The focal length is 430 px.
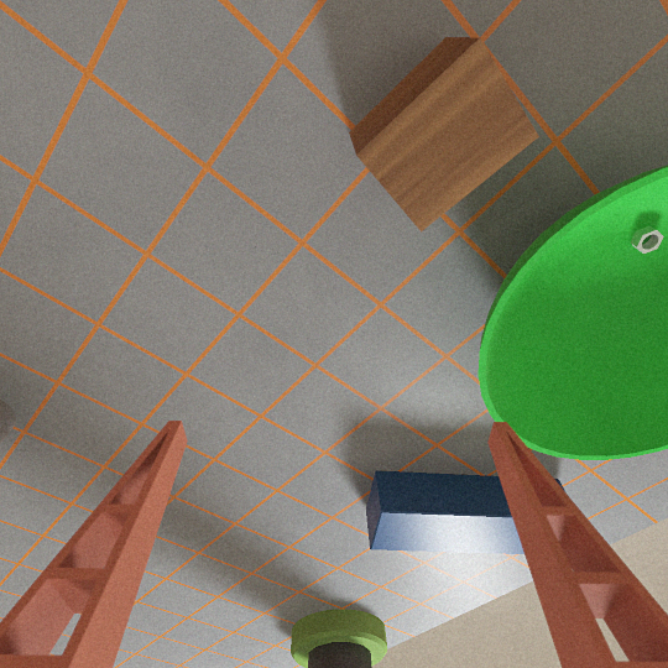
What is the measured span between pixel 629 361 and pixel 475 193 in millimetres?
126

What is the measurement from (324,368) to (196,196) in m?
0.11

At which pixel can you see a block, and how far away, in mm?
(443, 130), 134 mm

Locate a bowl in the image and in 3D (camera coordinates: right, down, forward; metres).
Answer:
[591,329], at (0.131, -0.002, 0.222)

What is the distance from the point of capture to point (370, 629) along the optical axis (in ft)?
1.28

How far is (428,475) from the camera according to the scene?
286mm

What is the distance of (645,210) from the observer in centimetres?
18.5

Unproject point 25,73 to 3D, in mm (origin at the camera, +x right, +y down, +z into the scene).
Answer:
(-111, -93, 155)

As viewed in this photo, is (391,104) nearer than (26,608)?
No

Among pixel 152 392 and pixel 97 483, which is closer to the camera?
pixel 152 392

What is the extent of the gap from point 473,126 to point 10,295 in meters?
0.21

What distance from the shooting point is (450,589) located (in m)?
0.38

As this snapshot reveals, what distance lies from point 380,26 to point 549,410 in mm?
188

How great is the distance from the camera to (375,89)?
16.1 centimetres

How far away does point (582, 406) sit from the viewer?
226 mm

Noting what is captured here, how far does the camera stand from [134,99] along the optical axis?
161 mm

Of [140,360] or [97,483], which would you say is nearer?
[140,360]

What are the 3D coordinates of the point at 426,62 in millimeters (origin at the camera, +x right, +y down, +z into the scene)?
(32, -94, 150)

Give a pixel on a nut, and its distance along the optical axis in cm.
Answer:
(651,243), 19.3 cm

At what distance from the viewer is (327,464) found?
281 millimetres
